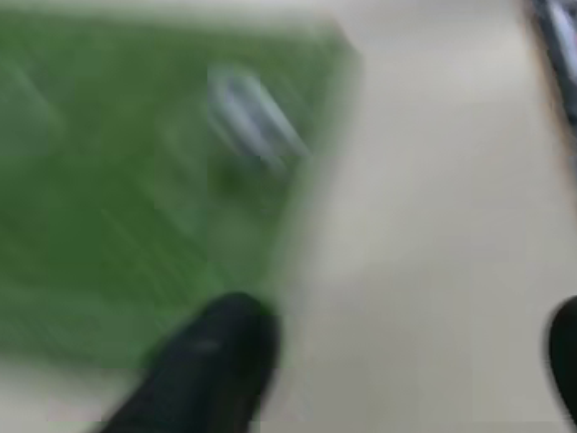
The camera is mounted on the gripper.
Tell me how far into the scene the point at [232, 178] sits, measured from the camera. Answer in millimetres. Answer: Approximately 209 millimetres.
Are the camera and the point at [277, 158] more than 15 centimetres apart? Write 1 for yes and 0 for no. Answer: 1
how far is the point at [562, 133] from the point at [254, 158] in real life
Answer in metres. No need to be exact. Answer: Approximately 0.11 metres.
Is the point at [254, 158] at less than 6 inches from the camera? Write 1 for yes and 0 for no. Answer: 0
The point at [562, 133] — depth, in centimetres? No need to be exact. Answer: Approximately 23 centimetres.
